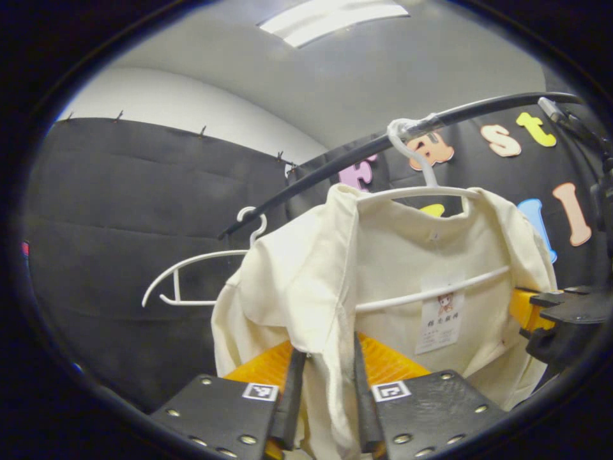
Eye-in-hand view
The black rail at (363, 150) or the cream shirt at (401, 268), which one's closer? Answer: The closer one is the cream shirt.
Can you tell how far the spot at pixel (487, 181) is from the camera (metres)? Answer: Approximately 0.587 m.
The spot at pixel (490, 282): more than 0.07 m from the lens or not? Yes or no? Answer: Yes
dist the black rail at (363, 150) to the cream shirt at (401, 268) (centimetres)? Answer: Approximately 15.2 cm.
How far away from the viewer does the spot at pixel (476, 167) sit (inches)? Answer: The camera is 24.7 in from the spot at pixel (476, 167).
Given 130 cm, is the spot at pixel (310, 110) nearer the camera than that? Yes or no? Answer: No
